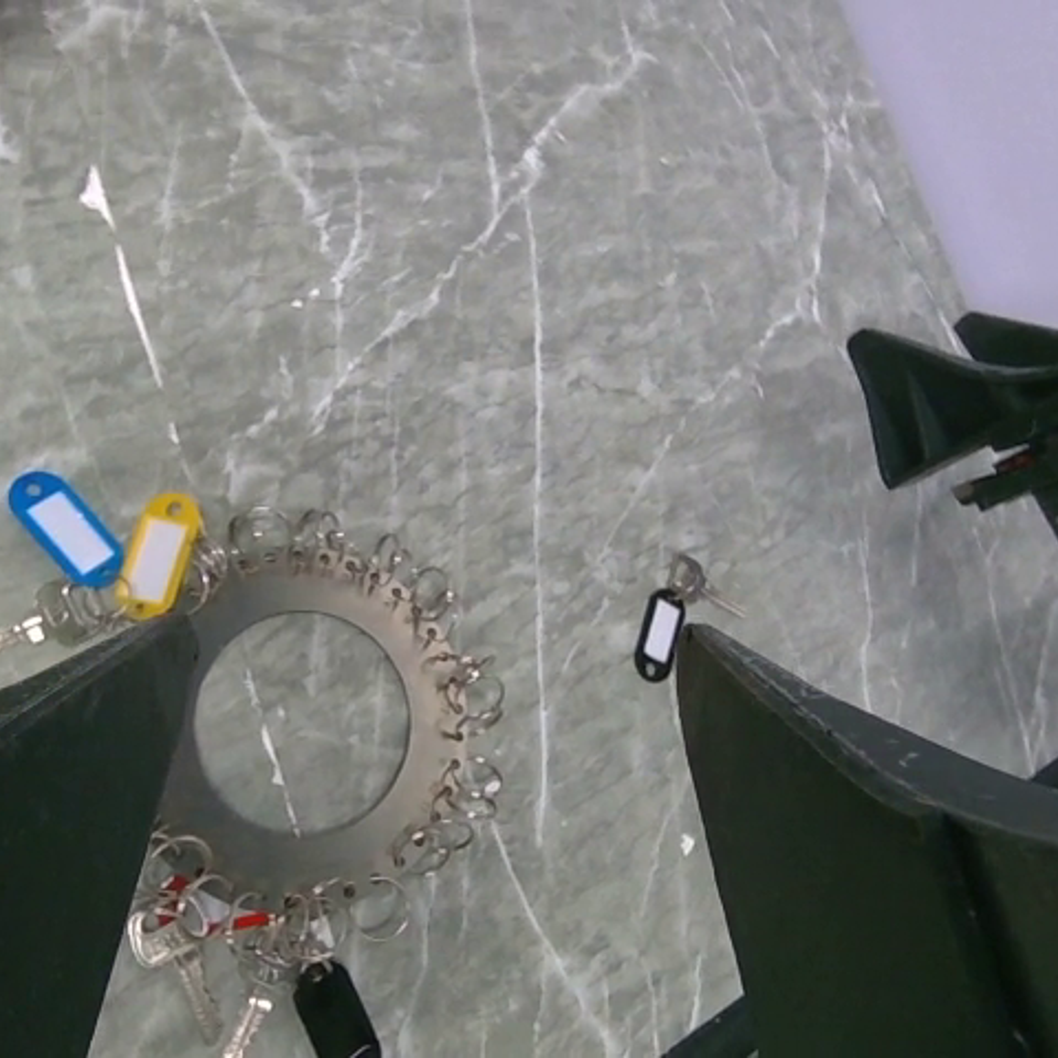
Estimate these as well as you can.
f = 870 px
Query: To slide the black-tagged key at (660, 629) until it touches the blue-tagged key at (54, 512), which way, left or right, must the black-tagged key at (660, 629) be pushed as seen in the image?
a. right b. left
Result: b
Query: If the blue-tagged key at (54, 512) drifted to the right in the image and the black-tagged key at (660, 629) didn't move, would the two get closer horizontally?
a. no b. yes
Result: b
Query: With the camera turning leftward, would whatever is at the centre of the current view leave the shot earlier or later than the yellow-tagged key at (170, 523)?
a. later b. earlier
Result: b
